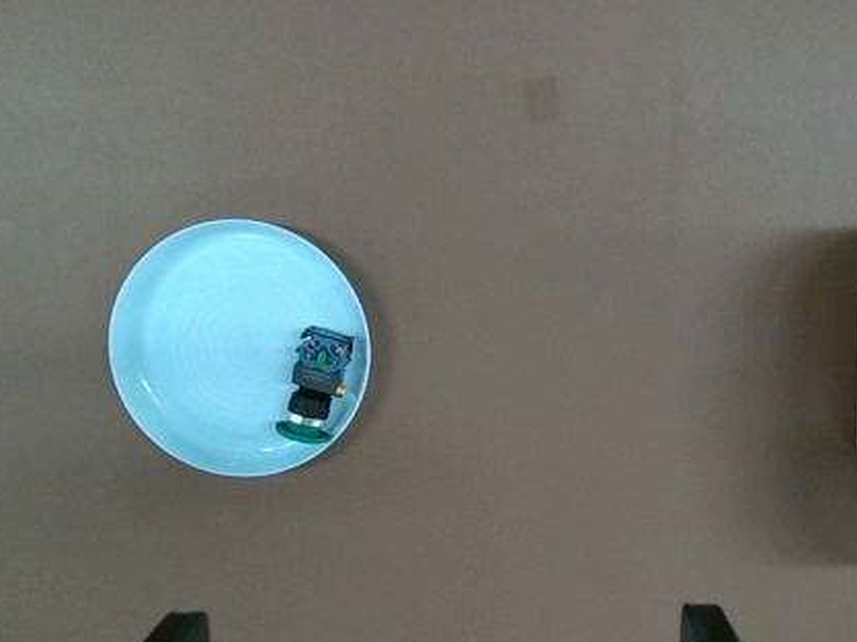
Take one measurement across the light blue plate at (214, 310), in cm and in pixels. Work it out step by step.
True span: about 18.3 cm
Opposite edges: (150, 437), (329, 259)
Span in pixels = sqrt((329 - 150)^2 + (437 - 259)^2) = 252 px
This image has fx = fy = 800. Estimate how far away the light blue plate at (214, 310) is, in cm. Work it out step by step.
Distance = focal length * true span / span in pixels = 800 * 18.3 / 252 = 58.1 cm
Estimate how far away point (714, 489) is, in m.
0.594
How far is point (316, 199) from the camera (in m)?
0.562
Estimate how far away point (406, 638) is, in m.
0.607
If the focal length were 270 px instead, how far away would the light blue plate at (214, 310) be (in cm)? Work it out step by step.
Distance = focal length * true span / span in pixels = 270 * 18.3 / 252 = 19.6 cm
